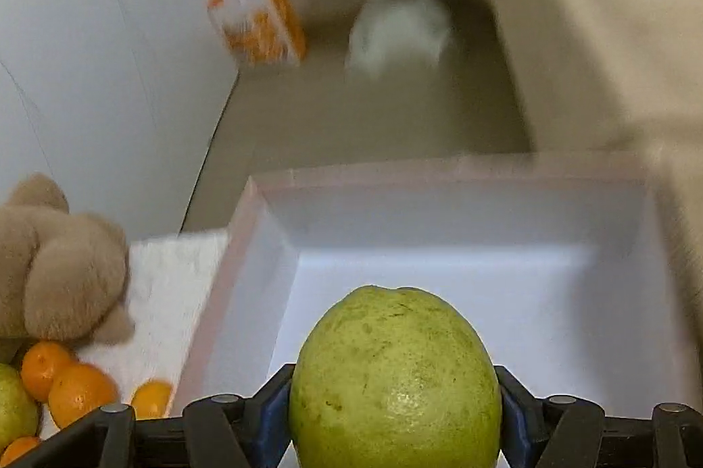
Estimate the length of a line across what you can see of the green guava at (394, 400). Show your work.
Physical size ≈ 4.7 cm
Edge pixels: (290, 399), (501, 403)
Apparent size = √((501 − 290)² + (403 − 399)²) = 211 px
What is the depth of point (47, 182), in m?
0.307
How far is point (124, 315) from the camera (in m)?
0.303
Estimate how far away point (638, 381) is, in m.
0.215
